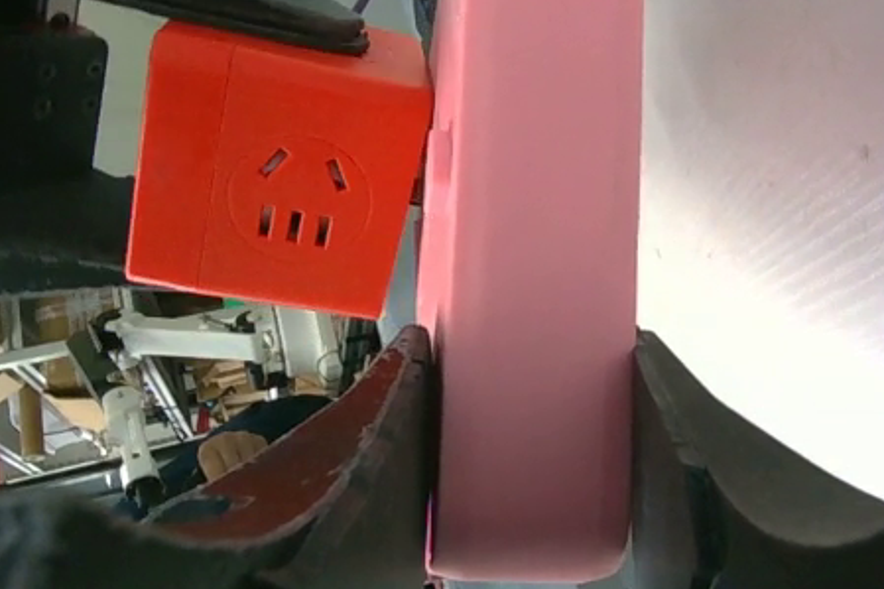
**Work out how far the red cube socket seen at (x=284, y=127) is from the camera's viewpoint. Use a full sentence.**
The range from the camera to the red cube socket seen at (x=284, y=127) is 17.2 cm.

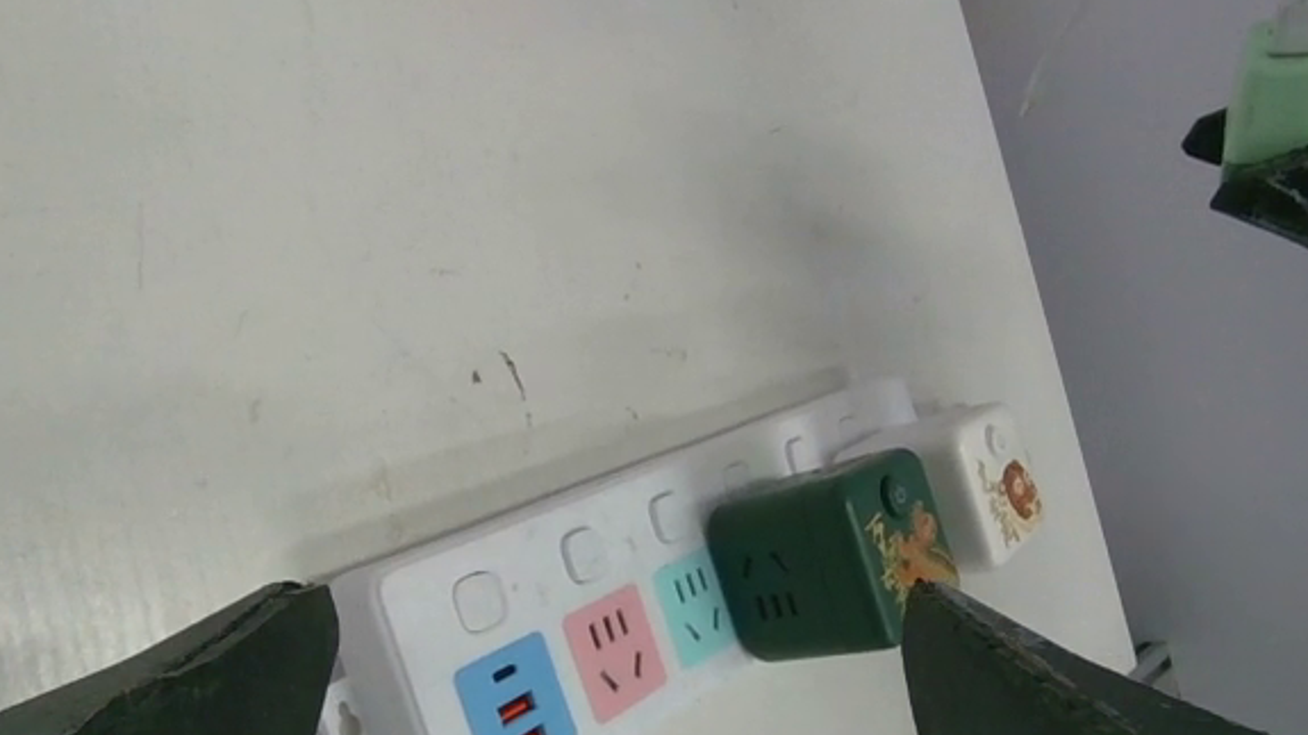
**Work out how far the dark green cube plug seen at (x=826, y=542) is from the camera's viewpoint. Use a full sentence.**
The range from the camera to the dark green cube plug seen at (x=826, y=542) is 31.1 cm.

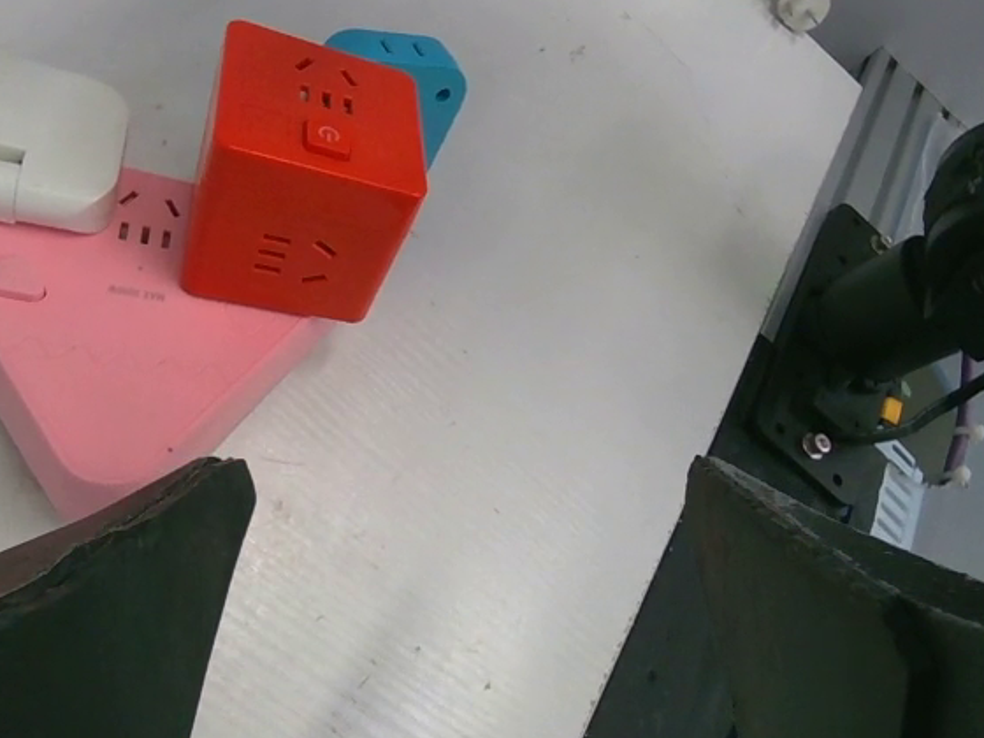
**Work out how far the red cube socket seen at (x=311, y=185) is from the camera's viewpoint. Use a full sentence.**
The range from the camera to the red cube socket seen at (x=311, y=185) is 20.2 cm.

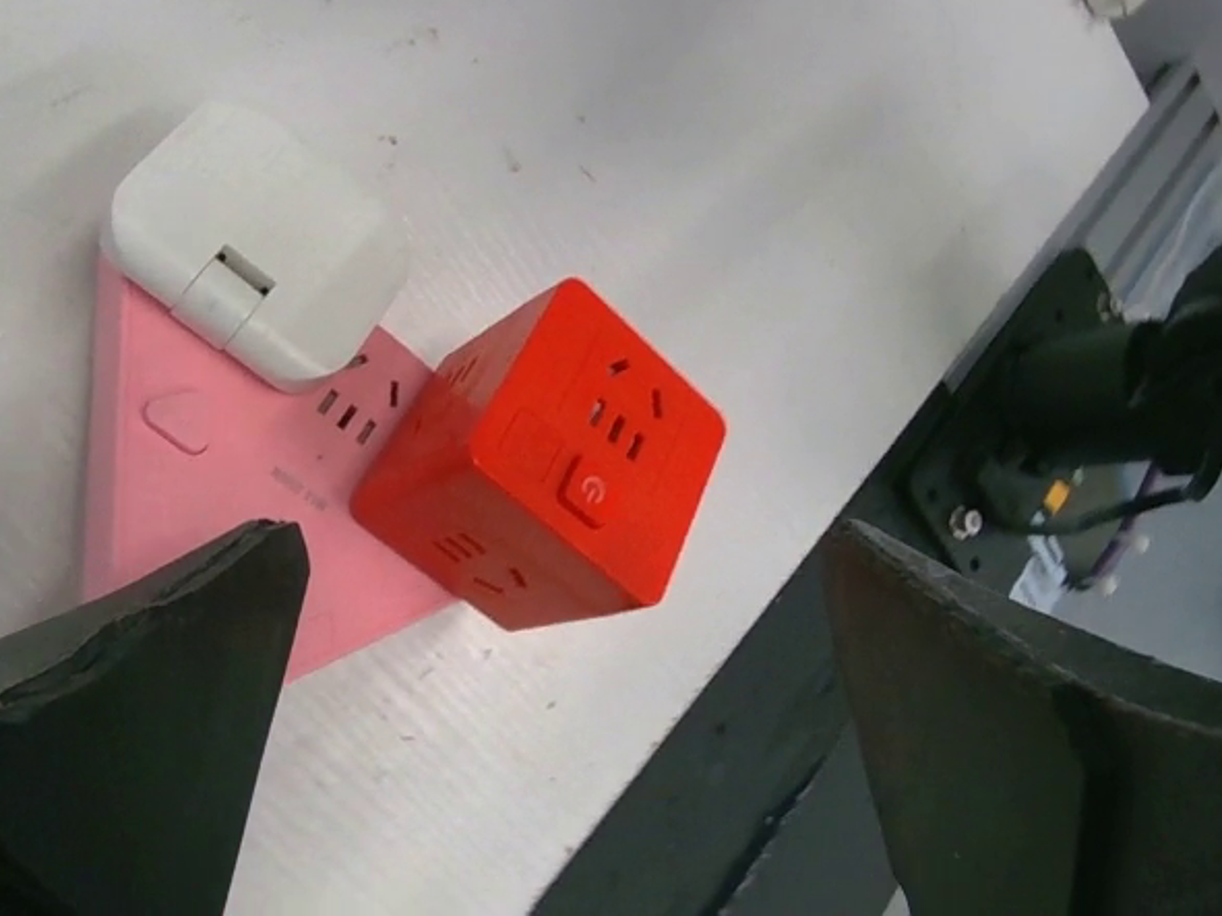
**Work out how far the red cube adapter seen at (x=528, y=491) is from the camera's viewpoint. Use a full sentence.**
The range from the camera to the red cube adapter seen at (x=528, y=491) is 18.7 cm.

